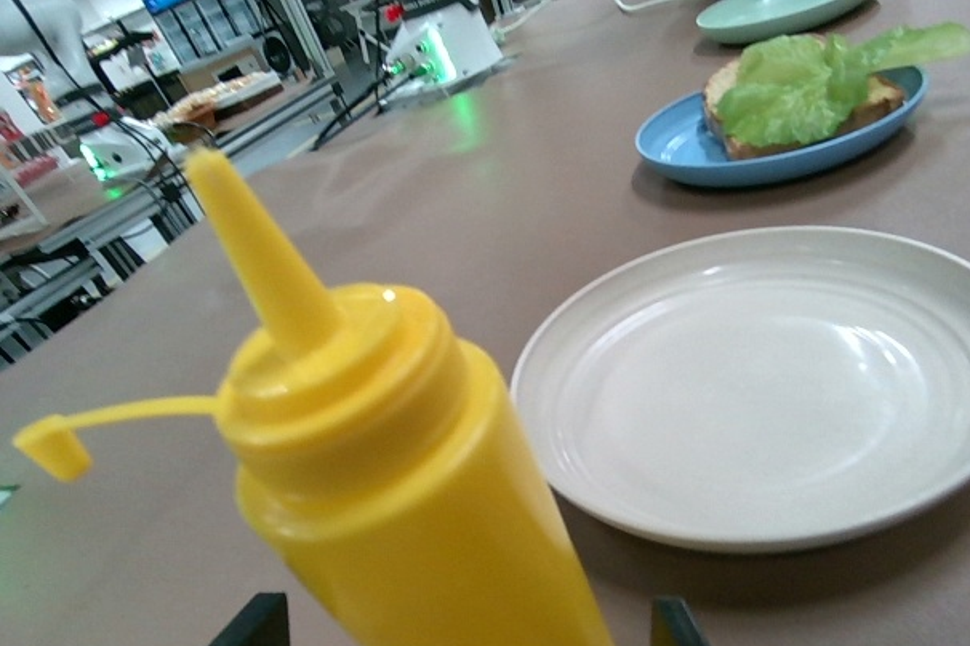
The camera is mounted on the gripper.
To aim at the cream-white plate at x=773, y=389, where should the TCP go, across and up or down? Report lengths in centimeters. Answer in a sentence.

Relative to where the gripper currently aims, the cream-white plate at x=773, y=389 lies 12.2 cm right and 4.6 cm up.

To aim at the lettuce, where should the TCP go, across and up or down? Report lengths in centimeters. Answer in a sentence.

Relative to where the gripper currently aims, the lettuce lies 21.5 cm right and 23.9 cm up.

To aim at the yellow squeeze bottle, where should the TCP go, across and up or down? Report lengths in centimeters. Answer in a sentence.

Relative to where the gripper currently aims, the yellow squeeze bottle lies 0.8 cm left and 5.4 cm up.

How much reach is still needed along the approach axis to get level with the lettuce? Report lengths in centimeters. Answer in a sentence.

Ignoring sideways offset, the lettuce is ahead of the fingertips along the gripper's pointing direction by 30.2 cm.

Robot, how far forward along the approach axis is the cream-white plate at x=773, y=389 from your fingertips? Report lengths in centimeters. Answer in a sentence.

Counting only the direction the gripper points, the cream-white plate at x=773, y=389 is ahead of the jaw tips by 10.6 cm.

